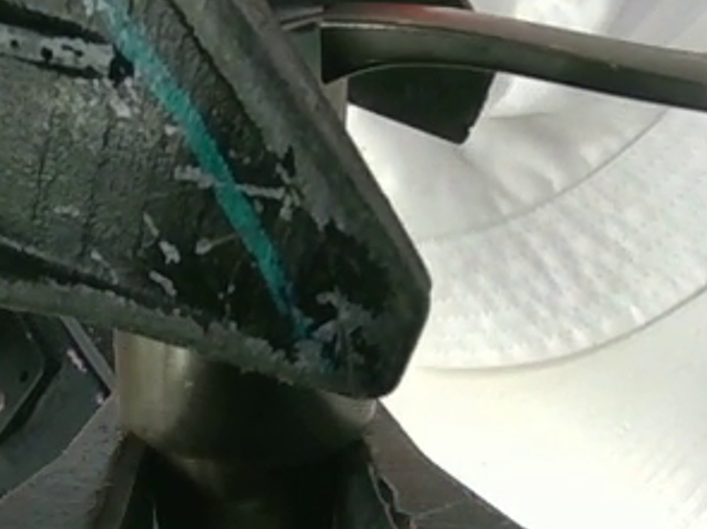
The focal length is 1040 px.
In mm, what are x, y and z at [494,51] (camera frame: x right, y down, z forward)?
(13, -21, 102)

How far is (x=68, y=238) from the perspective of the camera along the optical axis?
8.8 cm

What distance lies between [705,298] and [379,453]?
9.60 inches

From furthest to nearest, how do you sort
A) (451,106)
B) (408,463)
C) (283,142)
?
1. (451,106)
2. (408,463)
3. (283,142)

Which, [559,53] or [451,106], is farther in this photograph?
[451,106]

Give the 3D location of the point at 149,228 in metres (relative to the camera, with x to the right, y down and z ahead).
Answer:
(-0.017, -0.003, 0.087)

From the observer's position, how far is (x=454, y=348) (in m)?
0.354

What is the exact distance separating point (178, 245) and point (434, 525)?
33 mm

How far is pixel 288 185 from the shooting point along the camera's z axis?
0.275 feet

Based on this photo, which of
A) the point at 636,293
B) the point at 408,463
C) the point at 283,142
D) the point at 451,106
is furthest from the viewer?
the point at 636,293

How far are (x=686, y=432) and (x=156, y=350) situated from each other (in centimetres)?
24.8

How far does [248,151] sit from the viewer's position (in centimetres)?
8.2

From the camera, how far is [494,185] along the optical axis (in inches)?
13.60

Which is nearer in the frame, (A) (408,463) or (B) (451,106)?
(A) (408,463)

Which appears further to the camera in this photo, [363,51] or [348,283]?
[363,51]

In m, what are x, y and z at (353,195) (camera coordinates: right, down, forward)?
(0.000, -0.006, 0.085)

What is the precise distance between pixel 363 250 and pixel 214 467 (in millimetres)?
34

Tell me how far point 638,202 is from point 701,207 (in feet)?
0.062

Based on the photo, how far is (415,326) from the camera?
0.309ft

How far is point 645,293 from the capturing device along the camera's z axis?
33.7 cm

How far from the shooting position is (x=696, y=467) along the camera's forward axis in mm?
313

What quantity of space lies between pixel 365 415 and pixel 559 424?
0.235m

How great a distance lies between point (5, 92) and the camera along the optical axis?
82 mm
